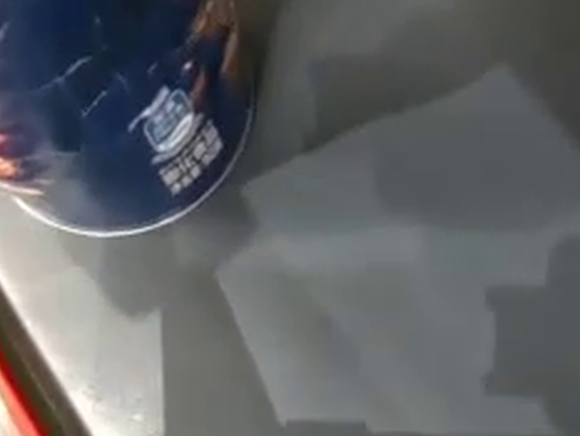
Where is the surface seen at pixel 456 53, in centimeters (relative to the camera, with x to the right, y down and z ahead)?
(4.3, -4.3, 21.7)

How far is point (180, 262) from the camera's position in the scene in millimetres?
205

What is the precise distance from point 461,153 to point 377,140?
0.02 metres

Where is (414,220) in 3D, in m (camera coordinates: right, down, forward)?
(0.031, 0.001, 0.206)

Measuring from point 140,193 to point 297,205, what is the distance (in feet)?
0.15

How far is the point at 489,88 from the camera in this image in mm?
214

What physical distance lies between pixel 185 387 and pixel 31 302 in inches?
1.80

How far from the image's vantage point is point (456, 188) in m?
0.21

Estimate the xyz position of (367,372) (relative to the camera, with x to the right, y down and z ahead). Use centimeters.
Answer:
(1.8, 3.7, 19.6)

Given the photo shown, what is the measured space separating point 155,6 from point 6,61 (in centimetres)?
2.9

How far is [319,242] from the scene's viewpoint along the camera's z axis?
0.20 meters

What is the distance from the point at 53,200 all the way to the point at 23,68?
63 mm

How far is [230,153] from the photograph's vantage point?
0.659 feet

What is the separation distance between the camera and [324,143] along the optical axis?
0.21 meters

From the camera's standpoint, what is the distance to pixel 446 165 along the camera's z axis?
0.21m

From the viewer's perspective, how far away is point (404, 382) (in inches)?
7.67

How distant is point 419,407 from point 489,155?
0.07 m

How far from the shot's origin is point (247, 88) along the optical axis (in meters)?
0.20
